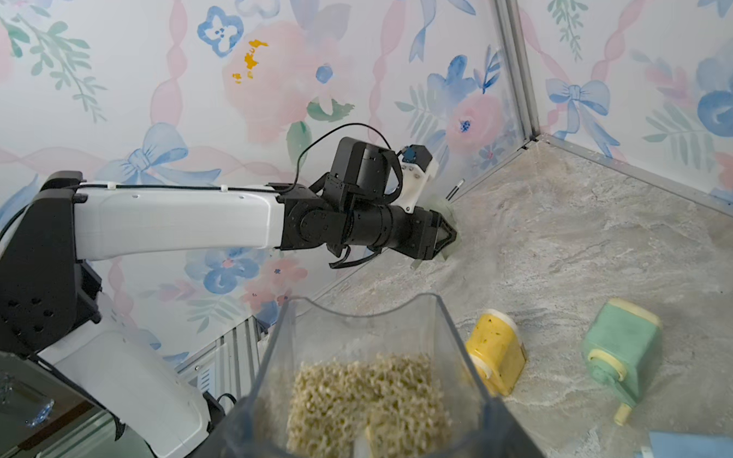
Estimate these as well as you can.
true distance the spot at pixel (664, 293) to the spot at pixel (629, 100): 29.1 centimetres
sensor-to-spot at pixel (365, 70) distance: 64.2 centimetres
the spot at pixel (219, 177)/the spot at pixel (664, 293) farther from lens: the spot at pixel (219, 177)
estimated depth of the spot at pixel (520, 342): 45.8 centimetres
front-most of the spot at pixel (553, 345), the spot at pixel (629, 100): the spot at pixel (553, 345)
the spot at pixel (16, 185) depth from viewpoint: 55.5 centimetres
